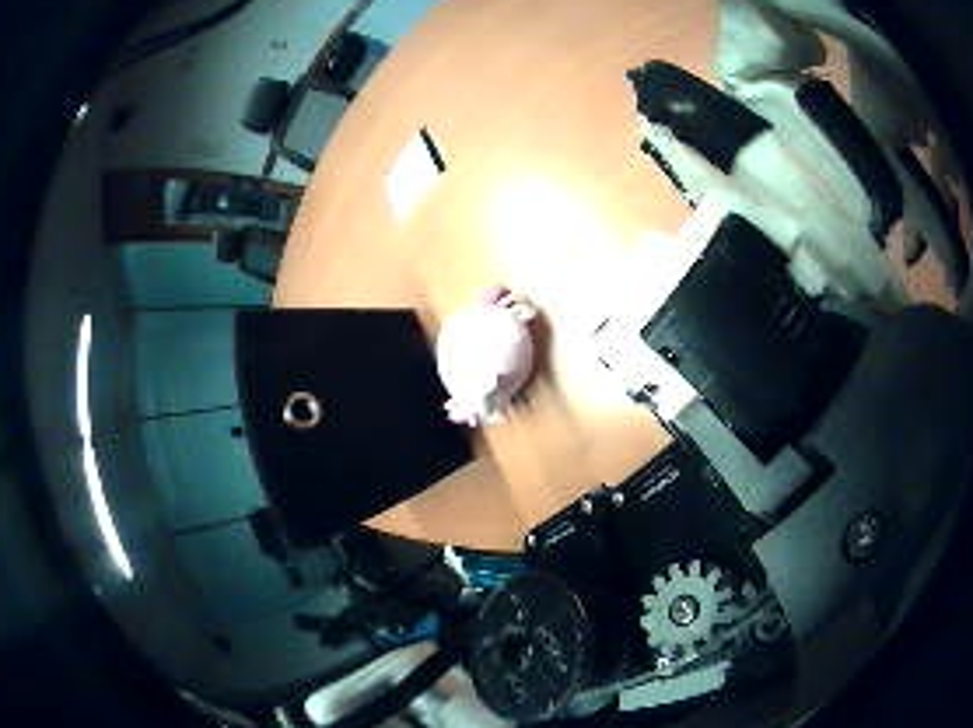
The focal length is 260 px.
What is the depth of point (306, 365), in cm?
25.8
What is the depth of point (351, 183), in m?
0.61
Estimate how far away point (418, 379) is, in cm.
37.9
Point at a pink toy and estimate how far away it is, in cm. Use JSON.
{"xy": [484, 348], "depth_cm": 26.2}
